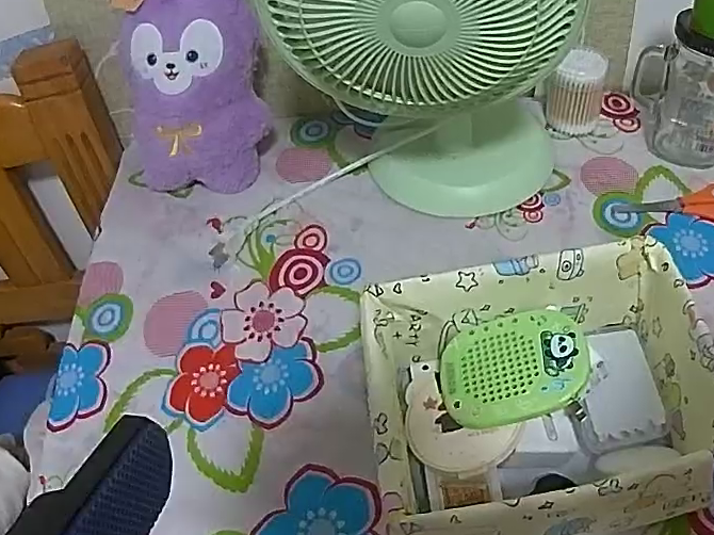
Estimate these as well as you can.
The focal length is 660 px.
Estimate the green oval case's real width, not how big it looks in the image. I need it in m. Just the number. 0.094
Which object has the greater depth, the green oval case or the yellow box? green oval case
